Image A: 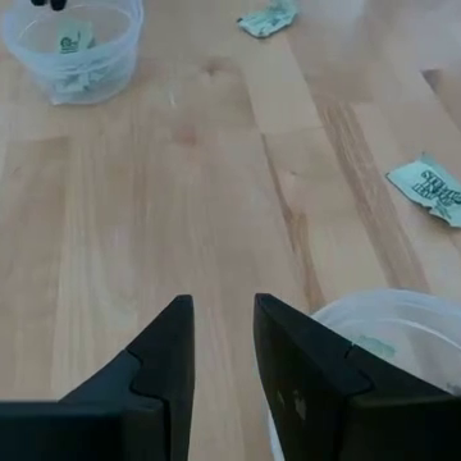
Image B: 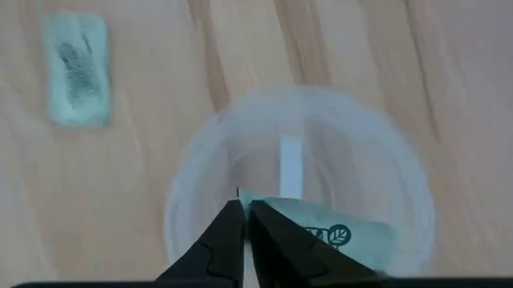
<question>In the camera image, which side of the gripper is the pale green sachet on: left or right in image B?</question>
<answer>left</answer>
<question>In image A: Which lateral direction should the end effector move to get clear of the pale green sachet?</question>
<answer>left</answer>
